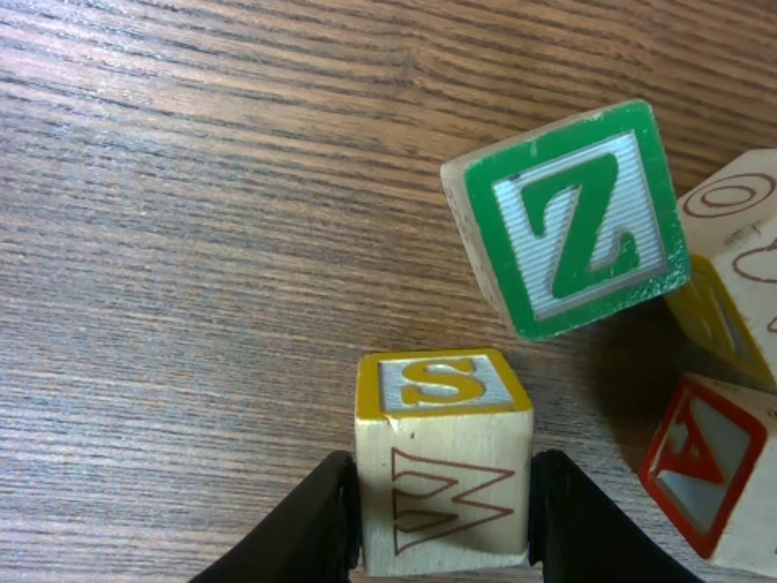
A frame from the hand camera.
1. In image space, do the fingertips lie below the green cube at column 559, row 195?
Yes.
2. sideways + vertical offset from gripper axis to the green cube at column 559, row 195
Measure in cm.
The gripper should go 1.7 centimetres to the right and 5.1 centimetres up.
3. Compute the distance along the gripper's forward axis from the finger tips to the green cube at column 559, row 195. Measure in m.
Around 0.006 metres to go.
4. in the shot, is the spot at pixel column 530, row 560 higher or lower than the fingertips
The spot at pixel column 530, row 560 is lower in the shot.
